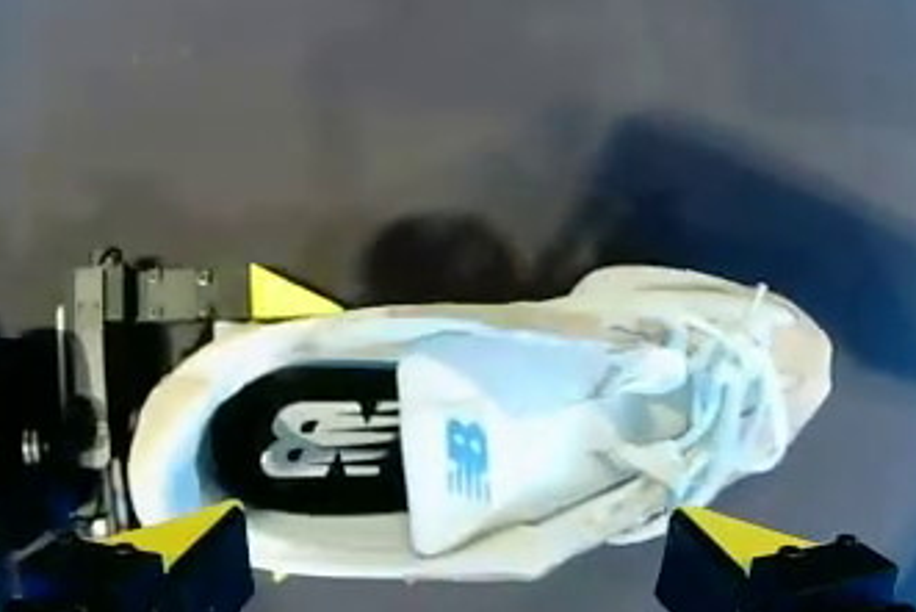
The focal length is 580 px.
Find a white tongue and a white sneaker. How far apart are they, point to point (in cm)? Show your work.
White tongue: pixel (510, 430), depth ≈ 17.2 cm
White sneaker: pixel (430, 438), depth ≈ 16.3 cm
Difference in the image plane ≈ 2.4 cm
Depth difference = 17.2 - 16.3 = 0.9 cm
Total distance = √(difference in the image plane² + depth difference²) = √(2.4² + 0.9²) = 2.6 cm
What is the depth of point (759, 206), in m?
0.28
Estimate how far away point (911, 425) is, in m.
0.31
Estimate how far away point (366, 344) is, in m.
0.17
